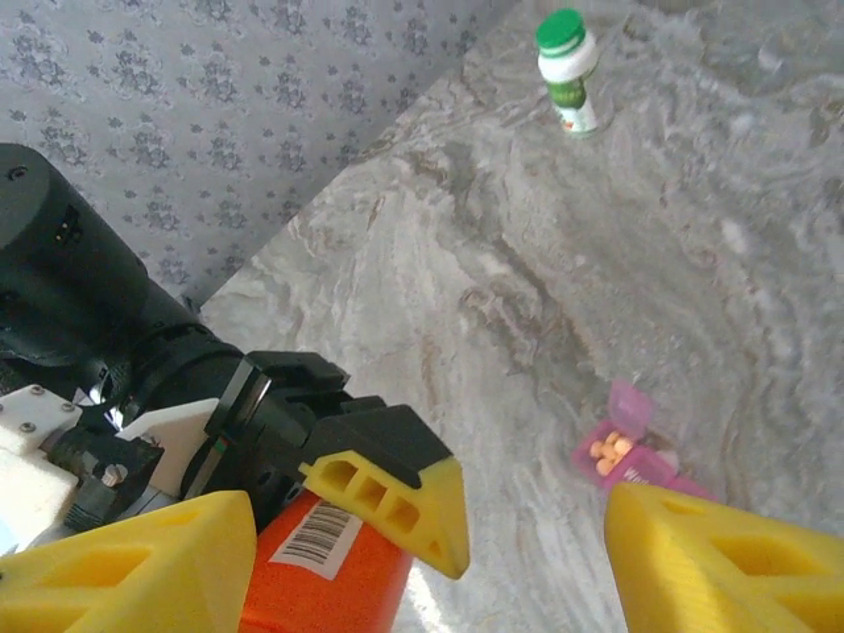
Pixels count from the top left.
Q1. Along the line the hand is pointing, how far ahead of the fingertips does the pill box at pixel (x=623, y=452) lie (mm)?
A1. 197

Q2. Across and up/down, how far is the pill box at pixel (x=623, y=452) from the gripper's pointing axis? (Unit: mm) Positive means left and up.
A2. (-131, -152)

